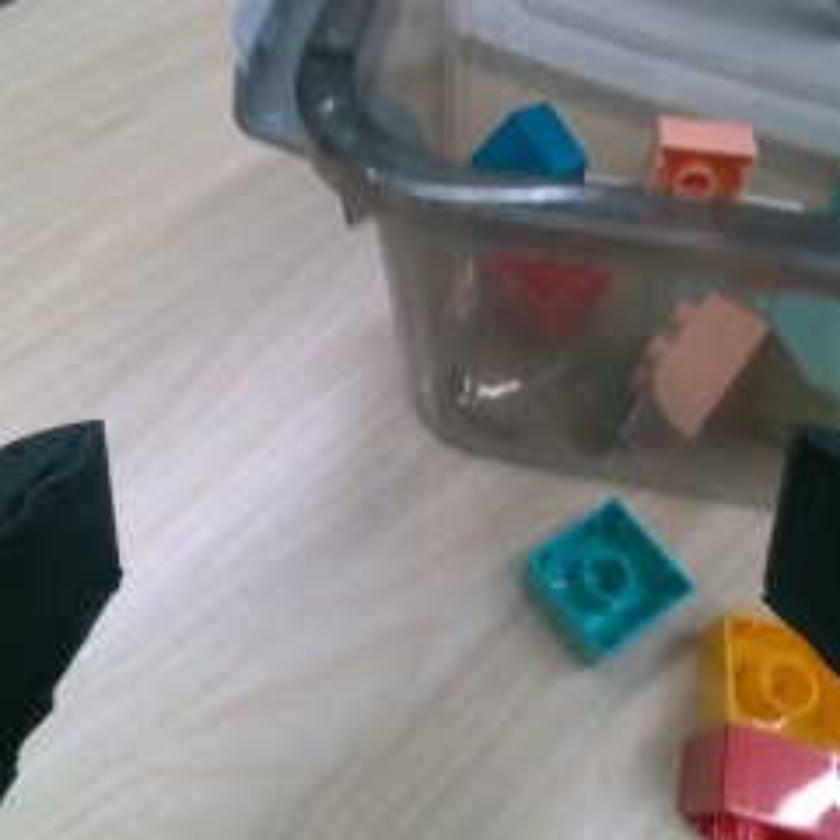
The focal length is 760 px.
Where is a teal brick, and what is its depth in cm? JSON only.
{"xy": [607, 579], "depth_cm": 21.0}
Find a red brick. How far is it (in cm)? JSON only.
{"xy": [778, 785], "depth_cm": 16.9}
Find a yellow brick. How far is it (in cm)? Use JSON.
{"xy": [778, 680], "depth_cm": 19.3}
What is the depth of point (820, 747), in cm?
17.2
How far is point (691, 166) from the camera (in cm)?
26.0
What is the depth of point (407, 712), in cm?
20.9
